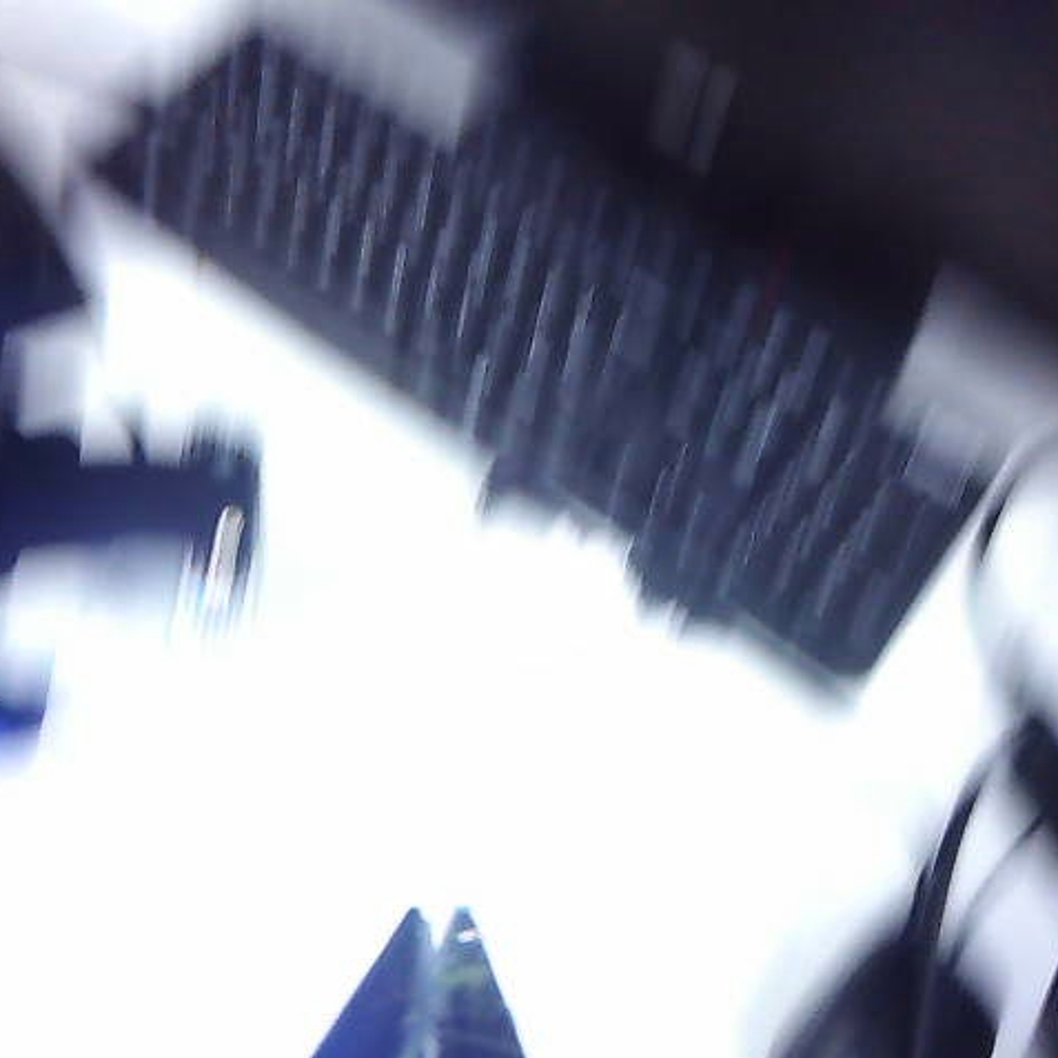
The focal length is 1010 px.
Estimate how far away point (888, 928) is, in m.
0.39
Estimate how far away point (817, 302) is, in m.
0.48
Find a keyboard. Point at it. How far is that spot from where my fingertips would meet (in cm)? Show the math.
Where the fingertips would meet: at (435, 921), depth: about 9.6 cm
Keyboard: at (662, 387), depth: about 45.6 cm
Ahead = object depth - fingertip depth = 45.6 - 9.6 = 36.0 cm
Right of the fingertips: about 6.9 cm
Down from the fingertips: about -10.1 cm
Distance = sqrt(ahead^2 + right^2 + down^2) = sqrt(36.0^2 + 6.9^2 + (-10.1)^2) = 38.0 cm
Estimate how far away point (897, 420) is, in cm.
46.1
